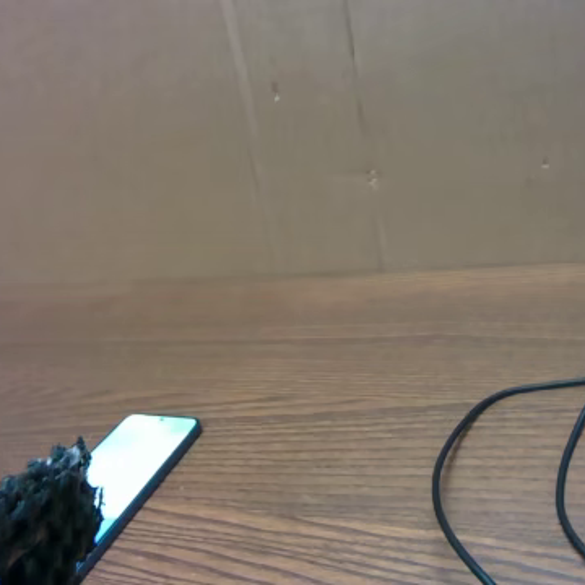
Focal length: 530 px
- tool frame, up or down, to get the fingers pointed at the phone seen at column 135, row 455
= down
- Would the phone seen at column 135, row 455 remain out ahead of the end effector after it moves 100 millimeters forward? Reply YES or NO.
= YES
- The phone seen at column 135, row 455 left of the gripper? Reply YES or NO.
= YES
